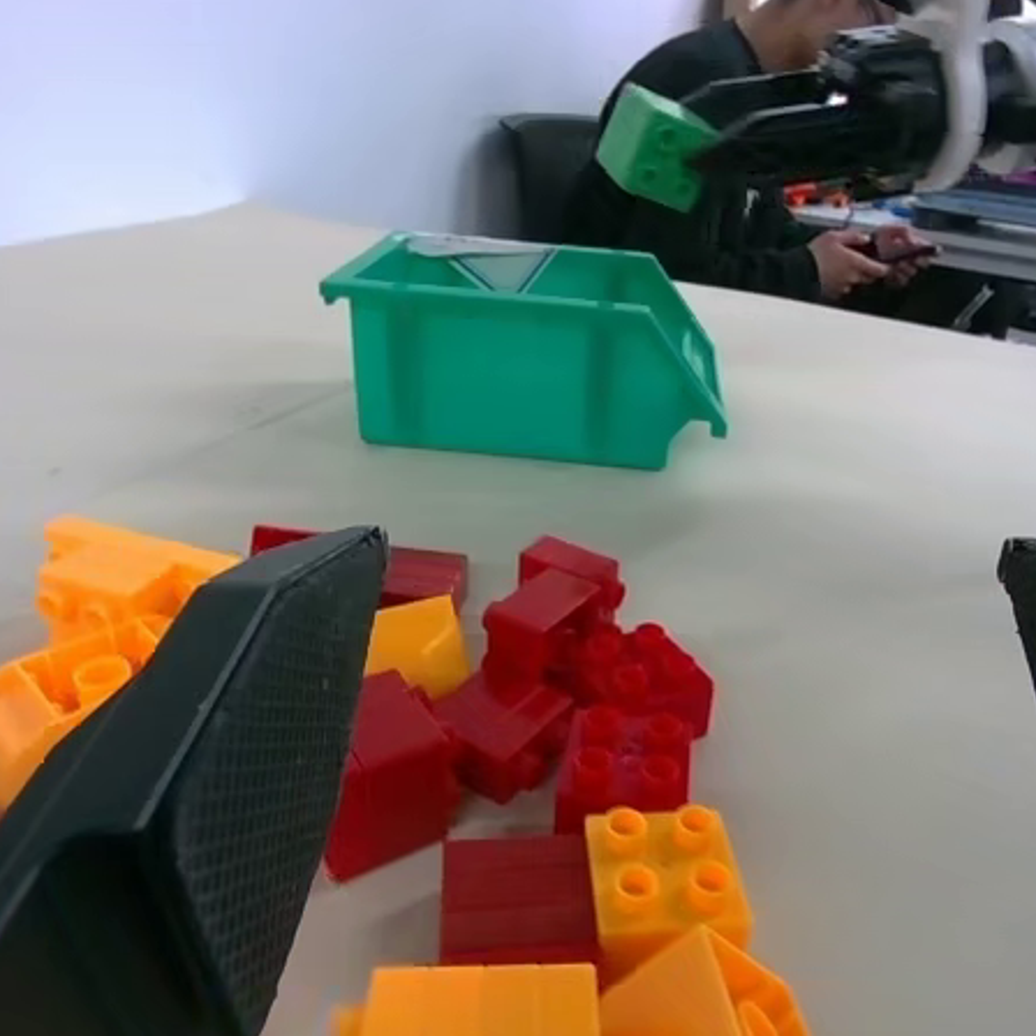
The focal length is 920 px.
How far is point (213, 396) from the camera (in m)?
0.46
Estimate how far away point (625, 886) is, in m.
0.18
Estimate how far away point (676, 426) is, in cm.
41.3
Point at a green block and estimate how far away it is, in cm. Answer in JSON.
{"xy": [648, 144], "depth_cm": 34.1}
